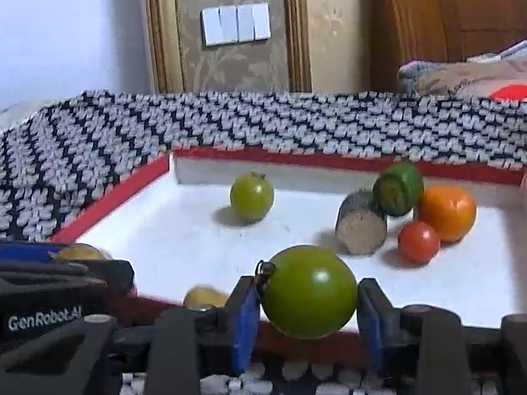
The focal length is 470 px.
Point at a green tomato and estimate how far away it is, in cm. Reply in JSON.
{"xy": [310, 291], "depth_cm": 13.4}
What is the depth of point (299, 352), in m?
0.225
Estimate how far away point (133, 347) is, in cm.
8.4
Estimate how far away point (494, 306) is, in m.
0.253
